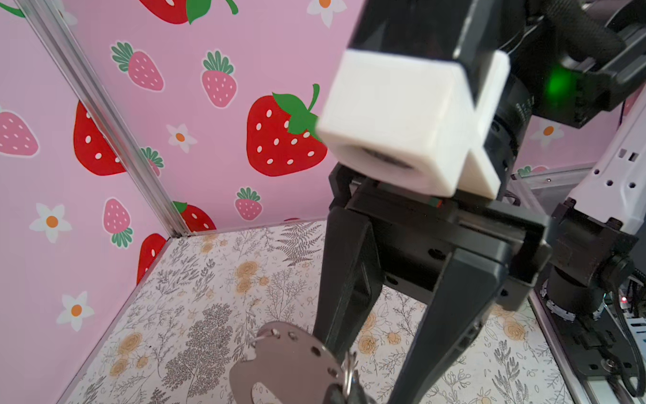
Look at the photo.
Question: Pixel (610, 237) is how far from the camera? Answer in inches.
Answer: Maybe 12.2 inches.

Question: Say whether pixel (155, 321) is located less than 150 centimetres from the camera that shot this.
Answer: Yes.

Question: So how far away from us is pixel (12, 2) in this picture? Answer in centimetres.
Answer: 56.9 centimetres, roughly.

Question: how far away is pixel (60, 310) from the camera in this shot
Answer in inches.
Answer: That's 22.2 inches.

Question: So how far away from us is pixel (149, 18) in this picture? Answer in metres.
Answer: I'd say 0.588 metres.

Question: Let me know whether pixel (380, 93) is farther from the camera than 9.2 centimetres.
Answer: No.

